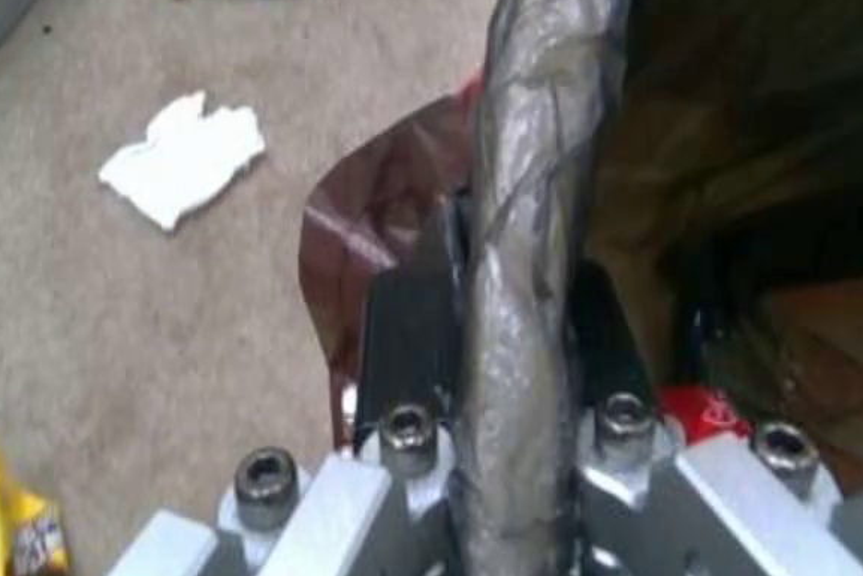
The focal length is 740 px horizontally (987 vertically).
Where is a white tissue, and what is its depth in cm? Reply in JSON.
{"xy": [190, 153], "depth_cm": 61.1}
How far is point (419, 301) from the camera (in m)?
0.125
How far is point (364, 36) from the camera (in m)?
0.768
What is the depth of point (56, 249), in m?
0.538
